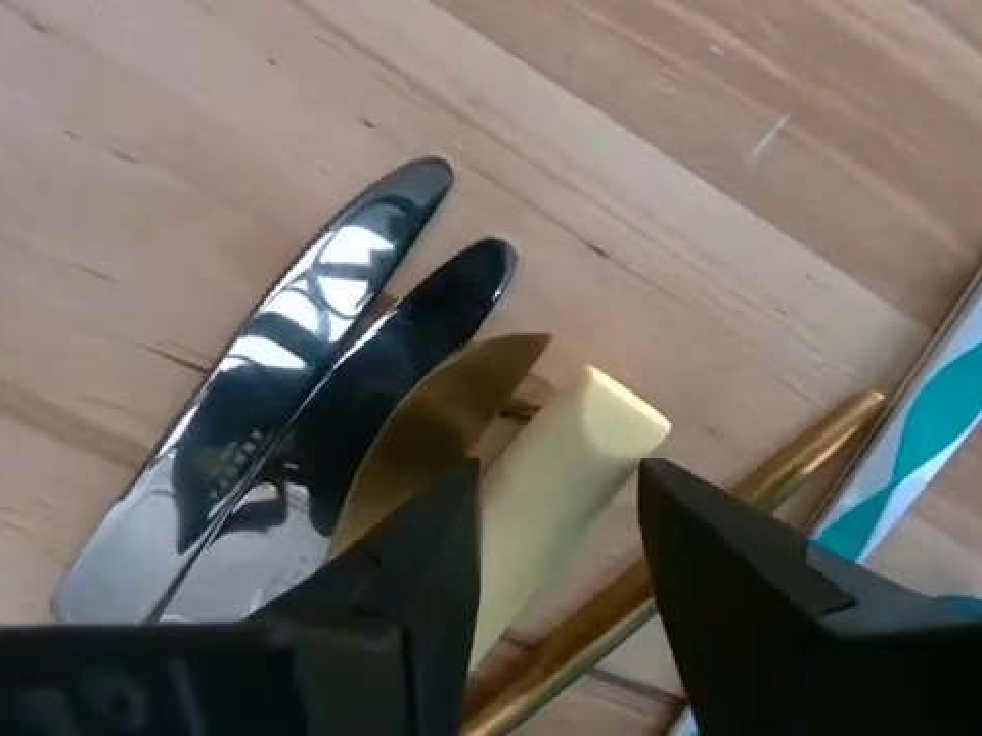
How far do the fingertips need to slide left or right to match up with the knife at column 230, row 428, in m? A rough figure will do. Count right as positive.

-0.06

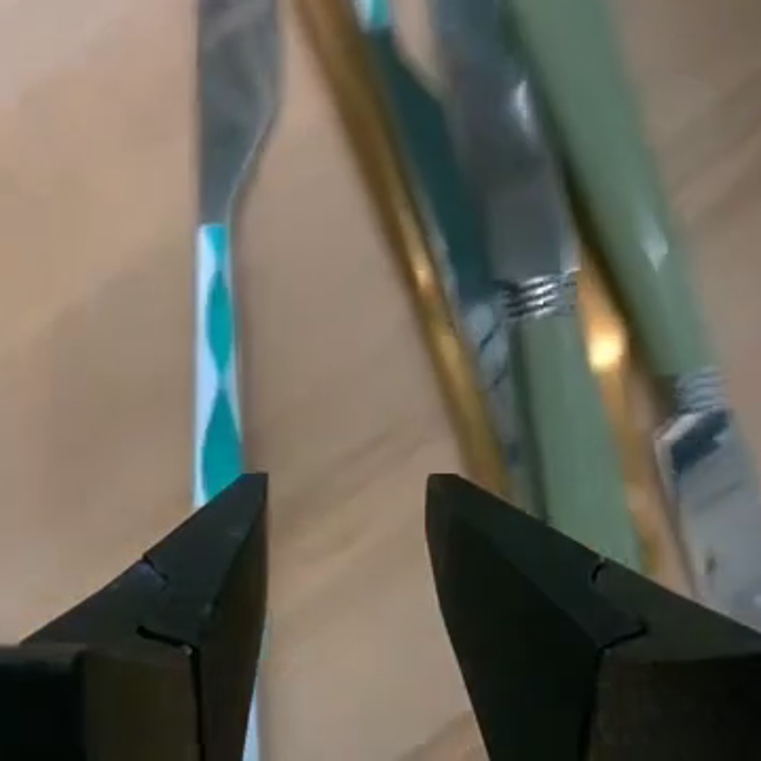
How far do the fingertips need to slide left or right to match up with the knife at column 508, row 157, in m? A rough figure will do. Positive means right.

+0.04

